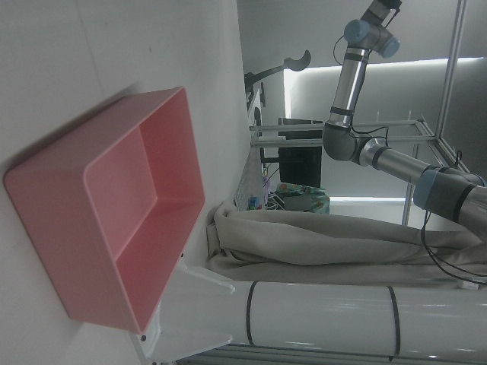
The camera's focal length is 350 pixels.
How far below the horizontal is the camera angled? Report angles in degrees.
11 deg
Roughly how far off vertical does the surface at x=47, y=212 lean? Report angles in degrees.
4 deg
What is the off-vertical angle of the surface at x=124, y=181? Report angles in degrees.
90 deg
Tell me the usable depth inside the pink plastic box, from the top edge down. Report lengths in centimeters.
9.9 centimetres
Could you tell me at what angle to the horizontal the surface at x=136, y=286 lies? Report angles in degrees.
89 deg
